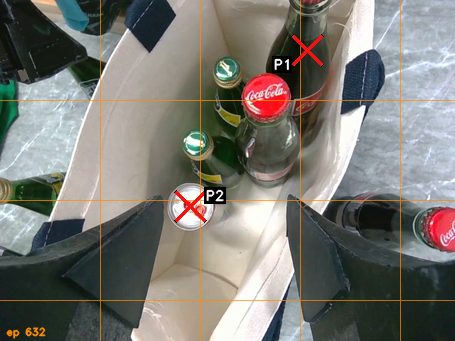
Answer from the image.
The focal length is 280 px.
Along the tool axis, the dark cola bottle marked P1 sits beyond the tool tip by 5.0 inches.
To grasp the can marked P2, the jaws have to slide left.
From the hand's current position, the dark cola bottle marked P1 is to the right.
